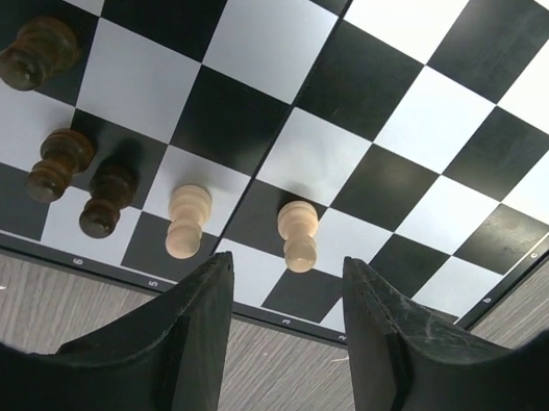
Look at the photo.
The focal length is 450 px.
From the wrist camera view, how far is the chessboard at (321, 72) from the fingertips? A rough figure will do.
Something like 6 centimetres.
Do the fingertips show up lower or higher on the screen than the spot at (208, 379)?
The fingertips are higher in the camera image.
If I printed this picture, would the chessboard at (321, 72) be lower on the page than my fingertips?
No.
